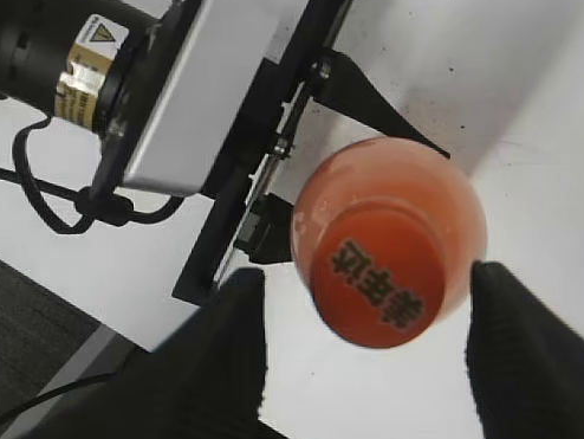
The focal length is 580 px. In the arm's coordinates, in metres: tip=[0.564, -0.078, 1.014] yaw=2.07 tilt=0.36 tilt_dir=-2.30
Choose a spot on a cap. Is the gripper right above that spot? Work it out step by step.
Cap: pixel (378, 278)
Spot straight below the gripper: (369, 306)
Error right in the image ≈ 0.002 m
Error up in the image ≈ 0.006 m
Image right, in the arm's axes = (cos(yaw), sin(yaw)) = (cos(2.07), sin(2.07)) = (-0.479, 0.878)
Image up, in the arm's axes = (-sin(yaw), cos(yaw)) = (-0.878, -0.479)
Move = error right · image right + error up · image up = 0.002 · (-0.479, 0.878) + 0.006 · (-0.878, -0.479) = (-0.006, -0.001) m
Goal = tip + move = (0.564, -0.078) + (-0.006, -0.001) = (0.558, -0.079) m
Distance to move = √((-0.006)² + (-0.001)²) = 0.006 m
Lined up (within 0.02 m)? 0.006 < 0.02, so yes
